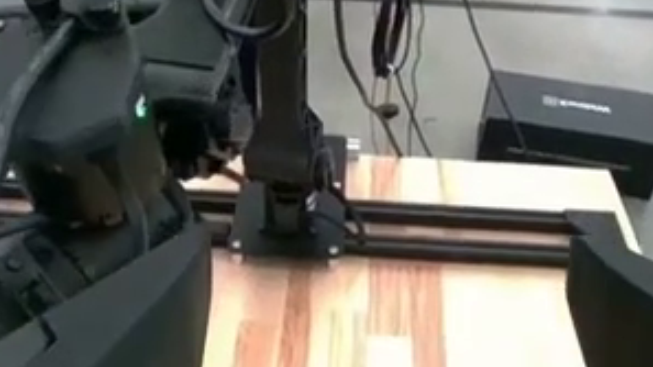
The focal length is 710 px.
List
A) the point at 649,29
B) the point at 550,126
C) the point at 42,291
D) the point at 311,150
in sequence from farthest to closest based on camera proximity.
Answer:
the point at 649,29, the point at 550,126, the point at 311,150, the point at 42,291

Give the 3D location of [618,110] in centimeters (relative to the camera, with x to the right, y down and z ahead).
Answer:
(88.2, -22.1, 214.4)

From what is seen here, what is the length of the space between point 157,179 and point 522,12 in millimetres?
2994

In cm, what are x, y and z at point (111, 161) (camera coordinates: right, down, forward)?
(-7.6, -0.8, 24.9)

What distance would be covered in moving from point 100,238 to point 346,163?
0.620 m

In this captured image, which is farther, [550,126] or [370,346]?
[550,126]

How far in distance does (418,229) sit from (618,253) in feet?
2.429

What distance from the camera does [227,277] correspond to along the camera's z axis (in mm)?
783

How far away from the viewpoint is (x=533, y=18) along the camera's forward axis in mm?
3015

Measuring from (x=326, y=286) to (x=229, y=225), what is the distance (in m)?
0.133

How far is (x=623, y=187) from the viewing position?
7.074ft

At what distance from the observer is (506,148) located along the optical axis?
2.165 metres

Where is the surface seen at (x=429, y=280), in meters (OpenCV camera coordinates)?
(0.113, 0.105, 0.793)

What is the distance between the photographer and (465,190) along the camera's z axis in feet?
2.914

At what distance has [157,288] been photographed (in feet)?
0.278

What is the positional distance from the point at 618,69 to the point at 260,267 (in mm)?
2350

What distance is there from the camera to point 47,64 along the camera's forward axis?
241 mm

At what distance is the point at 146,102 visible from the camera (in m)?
0.258

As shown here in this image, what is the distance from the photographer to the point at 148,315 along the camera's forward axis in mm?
79

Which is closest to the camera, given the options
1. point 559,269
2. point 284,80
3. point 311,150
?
point 284,80

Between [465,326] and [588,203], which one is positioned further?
[588,203]

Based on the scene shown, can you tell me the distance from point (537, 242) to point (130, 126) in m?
0.662

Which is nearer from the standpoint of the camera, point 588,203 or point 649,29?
point 588,203
